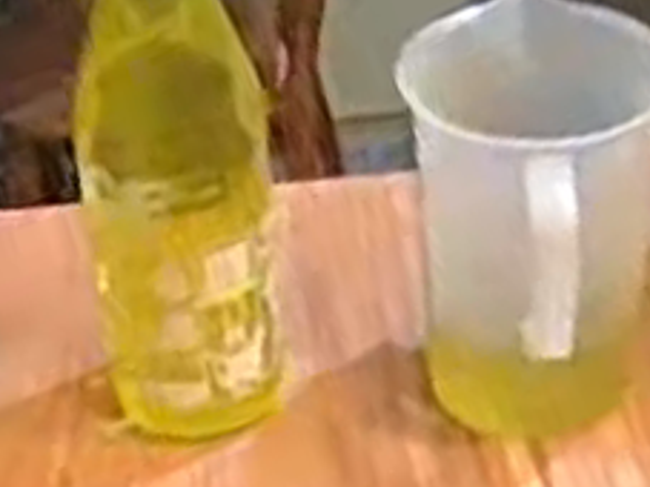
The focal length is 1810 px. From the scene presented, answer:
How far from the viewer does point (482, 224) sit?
81.2cm

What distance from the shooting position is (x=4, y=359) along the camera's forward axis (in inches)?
34.45

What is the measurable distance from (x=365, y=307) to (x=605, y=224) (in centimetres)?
14.9

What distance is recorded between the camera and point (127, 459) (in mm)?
827

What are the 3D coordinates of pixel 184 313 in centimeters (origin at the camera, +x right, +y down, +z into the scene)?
(-6.1, 3.1, 79.1)

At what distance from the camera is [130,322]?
79.2 centimetres

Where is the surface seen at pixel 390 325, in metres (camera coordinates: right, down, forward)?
(0.033, 0.041, 0.917)

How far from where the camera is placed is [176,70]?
0.741 metres

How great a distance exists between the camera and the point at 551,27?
32.93 inches

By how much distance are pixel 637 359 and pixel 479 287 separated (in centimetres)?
9.4

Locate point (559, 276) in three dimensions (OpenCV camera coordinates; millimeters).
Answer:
(94, 13, 732)

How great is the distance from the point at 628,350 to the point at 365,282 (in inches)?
5.63

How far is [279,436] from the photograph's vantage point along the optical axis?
33.20 inches

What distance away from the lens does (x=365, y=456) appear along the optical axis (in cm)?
83.2

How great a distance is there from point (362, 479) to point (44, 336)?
0.583ft

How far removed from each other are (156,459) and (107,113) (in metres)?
0.173

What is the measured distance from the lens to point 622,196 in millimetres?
817

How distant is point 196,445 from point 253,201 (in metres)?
0.127
